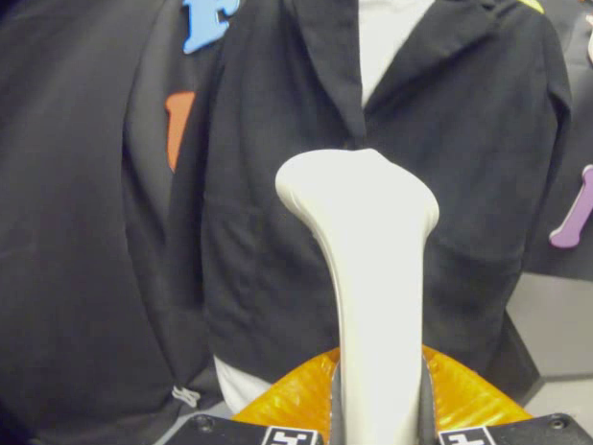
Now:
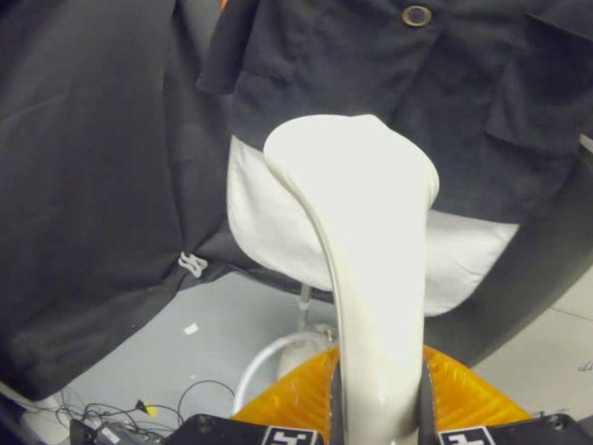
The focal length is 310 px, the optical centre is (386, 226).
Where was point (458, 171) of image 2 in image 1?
hidden
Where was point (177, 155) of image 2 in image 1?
[153, 305]
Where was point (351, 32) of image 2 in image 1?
[281, 288]
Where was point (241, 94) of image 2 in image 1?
[205, 322]
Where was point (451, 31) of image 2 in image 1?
hidden
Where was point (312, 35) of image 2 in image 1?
[249, 287]
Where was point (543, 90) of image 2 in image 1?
[455, 311]
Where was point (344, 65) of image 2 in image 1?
[283, 317]
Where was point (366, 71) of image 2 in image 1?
[301, 324]
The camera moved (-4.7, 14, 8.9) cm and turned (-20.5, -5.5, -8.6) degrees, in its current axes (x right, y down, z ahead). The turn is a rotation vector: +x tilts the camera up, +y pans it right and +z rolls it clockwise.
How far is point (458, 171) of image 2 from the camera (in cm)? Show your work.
In image 1: hidden, so can't triangulate
Estimated depth ≈ 27.0 cm
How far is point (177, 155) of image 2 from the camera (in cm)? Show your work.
In image 1: (153, 305)
Lens distortion: too large to triangulate
Estimated depth ≈ 76.9 cm
